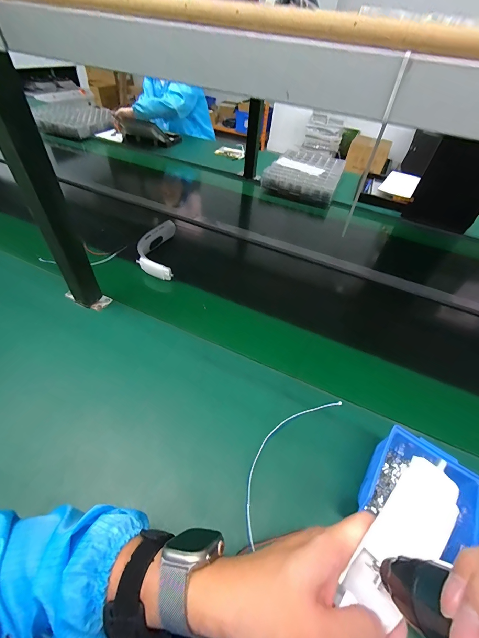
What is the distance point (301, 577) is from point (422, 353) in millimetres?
801

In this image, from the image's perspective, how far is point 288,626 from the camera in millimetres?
164

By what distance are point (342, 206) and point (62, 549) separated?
126.8cm

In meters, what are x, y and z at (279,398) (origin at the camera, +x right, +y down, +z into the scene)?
(0.070, 0.140, 0.471)

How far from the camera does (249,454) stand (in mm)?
403

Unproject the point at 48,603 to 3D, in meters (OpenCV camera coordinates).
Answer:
(-0.146, 0.217, 0.205)

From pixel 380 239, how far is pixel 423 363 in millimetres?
587

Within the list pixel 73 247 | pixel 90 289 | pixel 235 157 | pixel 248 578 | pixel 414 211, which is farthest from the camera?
pixel 235 157

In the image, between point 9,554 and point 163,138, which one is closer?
point 9,554

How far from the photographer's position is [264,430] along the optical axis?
432mm

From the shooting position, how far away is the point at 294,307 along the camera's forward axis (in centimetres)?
157.6

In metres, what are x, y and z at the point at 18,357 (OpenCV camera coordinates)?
(-0.519, 0.091, 0.629)

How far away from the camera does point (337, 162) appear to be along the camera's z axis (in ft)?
4.294

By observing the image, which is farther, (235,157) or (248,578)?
(235,157)

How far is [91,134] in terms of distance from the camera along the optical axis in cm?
139.1

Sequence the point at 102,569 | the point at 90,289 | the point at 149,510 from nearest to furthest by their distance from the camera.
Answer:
the point at 102,569, the point at 149,510, the point at 90,289

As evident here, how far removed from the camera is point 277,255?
1462mm

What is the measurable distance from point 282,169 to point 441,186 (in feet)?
1.949

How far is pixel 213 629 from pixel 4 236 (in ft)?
3.671

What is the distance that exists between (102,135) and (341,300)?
5.042 ft

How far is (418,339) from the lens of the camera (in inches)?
32.04

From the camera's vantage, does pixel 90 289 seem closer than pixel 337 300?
Yes

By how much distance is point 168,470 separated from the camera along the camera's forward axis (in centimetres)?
38.2
